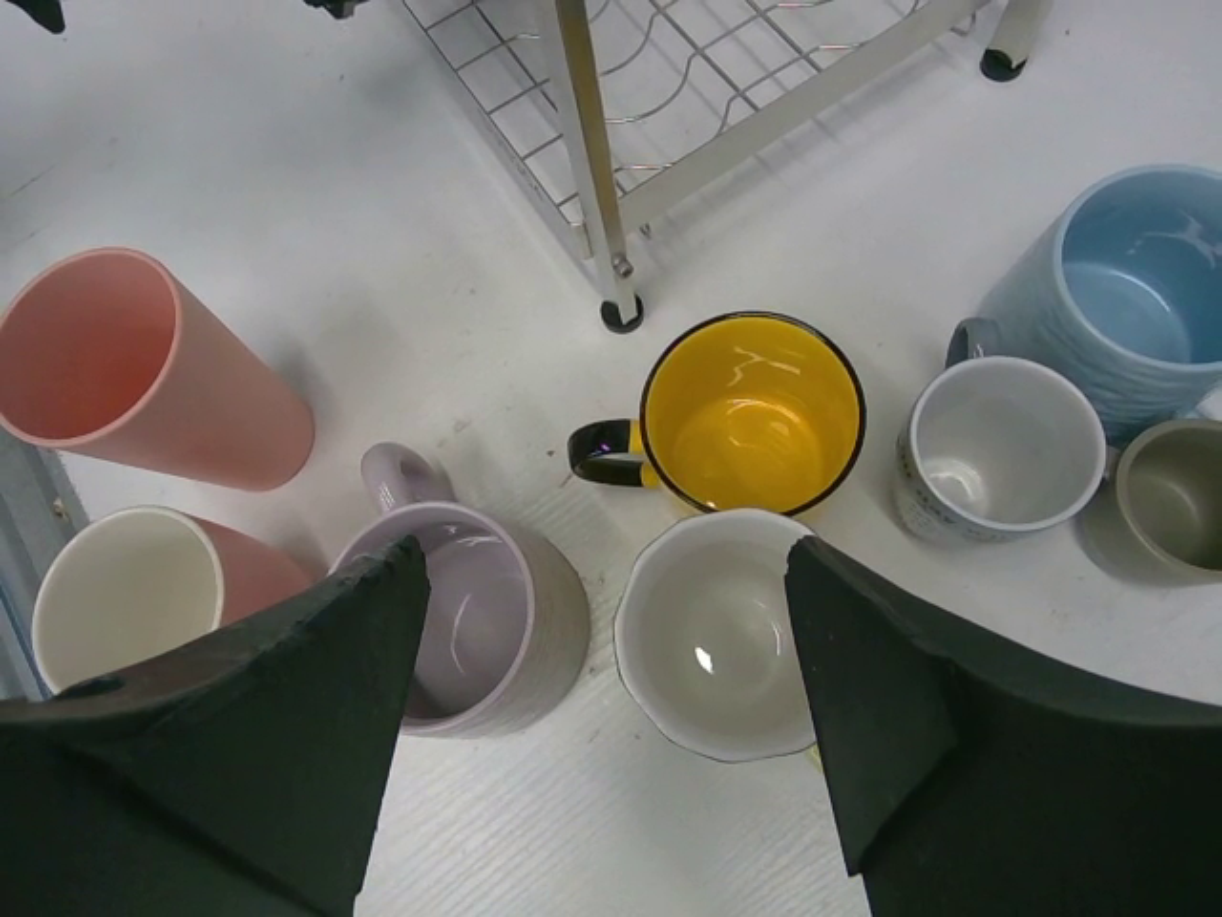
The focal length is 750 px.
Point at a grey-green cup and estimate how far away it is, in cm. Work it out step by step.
Location: (1142, 545)
Endpoints: (1151, 428), (1151, 583)
Size in the image = 583 - 428 = 155 px
Real size ≈ 6.6 cm
Distance from the camera = focal length · real size / size in the image = 750 · 6.6 / 155 = 31.9 cm
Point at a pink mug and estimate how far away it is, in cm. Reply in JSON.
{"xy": [121, 371], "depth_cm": 35.0}
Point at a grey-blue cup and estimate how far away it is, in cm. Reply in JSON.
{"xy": [1114, 297], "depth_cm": 36.2}
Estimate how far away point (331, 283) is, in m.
0.44
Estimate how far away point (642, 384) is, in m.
0.40
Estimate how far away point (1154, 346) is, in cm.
35.6
